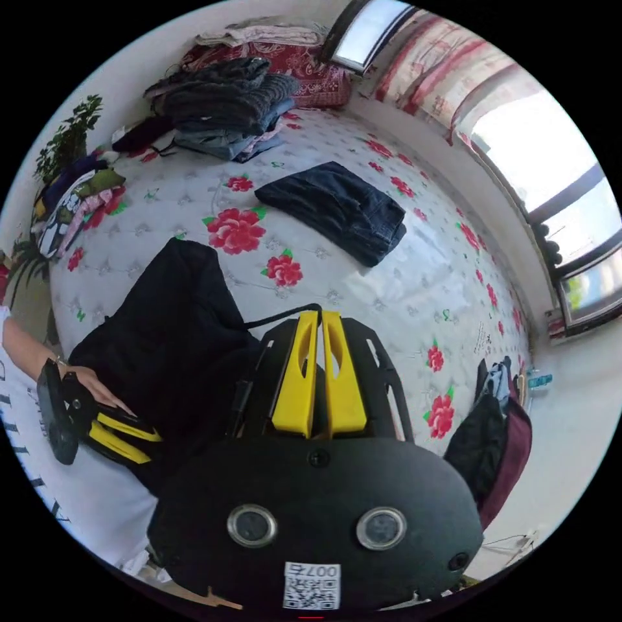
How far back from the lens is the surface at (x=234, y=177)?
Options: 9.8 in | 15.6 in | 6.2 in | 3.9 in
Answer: 15.6 in
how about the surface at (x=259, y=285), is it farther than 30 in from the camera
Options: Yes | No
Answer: No
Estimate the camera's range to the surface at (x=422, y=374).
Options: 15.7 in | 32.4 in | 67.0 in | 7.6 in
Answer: 15.7 in
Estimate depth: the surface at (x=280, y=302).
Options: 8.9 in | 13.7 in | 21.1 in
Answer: 13.7 in
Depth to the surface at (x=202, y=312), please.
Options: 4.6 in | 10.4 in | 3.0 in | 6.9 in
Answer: 10.4 in
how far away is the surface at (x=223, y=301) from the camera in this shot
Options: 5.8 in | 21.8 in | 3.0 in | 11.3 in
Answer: 11.3 in
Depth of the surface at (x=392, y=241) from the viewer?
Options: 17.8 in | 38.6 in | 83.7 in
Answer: 17.8 in
